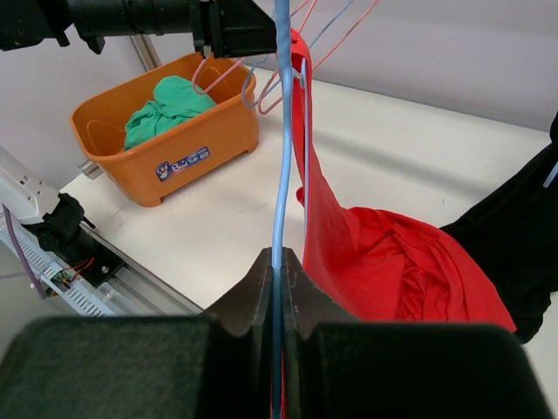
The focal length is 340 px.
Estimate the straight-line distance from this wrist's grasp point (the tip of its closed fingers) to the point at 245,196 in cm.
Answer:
59.9

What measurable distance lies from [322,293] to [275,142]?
2.556 ft

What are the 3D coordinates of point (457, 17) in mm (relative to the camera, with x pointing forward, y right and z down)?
(707, 373, -413)

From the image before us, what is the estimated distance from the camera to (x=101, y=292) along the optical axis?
24.93 inches

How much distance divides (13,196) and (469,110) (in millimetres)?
958

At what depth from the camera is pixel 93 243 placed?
0.68 metres

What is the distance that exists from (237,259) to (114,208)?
34.4 centimetres

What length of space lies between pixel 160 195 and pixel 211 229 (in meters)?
0.14

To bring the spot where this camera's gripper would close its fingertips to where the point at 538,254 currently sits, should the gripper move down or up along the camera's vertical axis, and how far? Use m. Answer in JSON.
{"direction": "down", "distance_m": 0.042}

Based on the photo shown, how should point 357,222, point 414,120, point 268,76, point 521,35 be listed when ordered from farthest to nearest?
point 268,76 > point 414,120 > point 521,35 > point 357,222

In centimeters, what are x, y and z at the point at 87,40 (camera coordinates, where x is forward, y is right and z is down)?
(32.7, -18.7, -16.8)

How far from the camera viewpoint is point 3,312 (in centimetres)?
64.1

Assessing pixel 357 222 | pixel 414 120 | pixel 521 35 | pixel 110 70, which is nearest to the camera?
pixel 357 222

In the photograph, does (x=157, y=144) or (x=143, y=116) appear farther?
(x=143, y=116)

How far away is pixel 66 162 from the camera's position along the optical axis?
895mm

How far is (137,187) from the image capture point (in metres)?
0.69

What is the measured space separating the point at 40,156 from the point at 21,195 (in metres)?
0.38

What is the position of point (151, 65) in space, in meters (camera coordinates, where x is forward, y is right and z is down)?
(0.866, -0.330, -0.381)

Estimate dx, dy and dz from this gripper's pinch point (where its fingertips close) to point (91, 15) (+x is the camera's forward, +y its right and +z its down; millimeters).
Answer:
(158, -171, -199)

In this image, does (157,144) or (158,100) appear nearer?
(157,144)

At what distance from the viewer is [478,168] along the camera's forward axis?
0.70 meters

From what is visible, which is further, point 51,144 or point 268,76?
point 268,76

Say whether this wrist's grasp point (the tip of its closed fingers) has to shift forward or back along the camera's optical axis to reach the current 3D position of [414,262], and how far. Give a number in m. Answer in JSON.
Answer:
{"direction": "forward", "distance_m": 0.386}

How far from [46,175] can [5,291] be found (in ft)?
1.07

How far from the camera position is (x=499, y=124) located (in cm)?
77.3

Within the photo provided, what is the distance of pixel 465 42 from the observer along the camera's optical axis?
73.2 cm

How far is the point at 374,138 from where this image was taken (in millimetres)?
802
